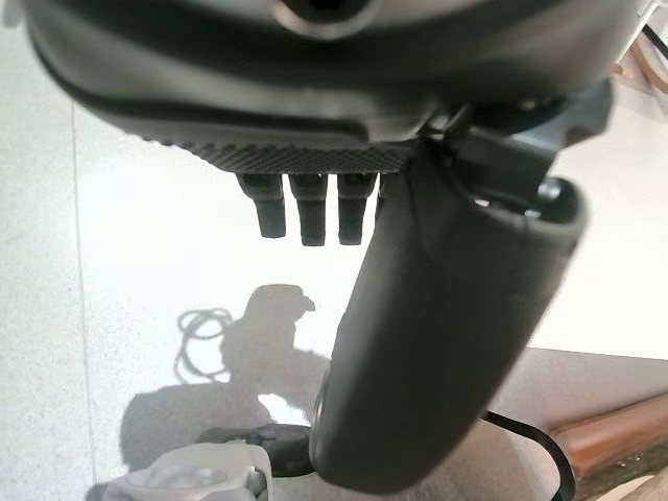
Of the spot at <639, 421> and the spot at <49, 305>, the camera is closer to the spot at <639, 421>.
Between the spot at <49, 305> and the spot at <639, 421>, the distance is 618 mm.
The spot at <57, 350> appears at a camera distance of 391 mm.
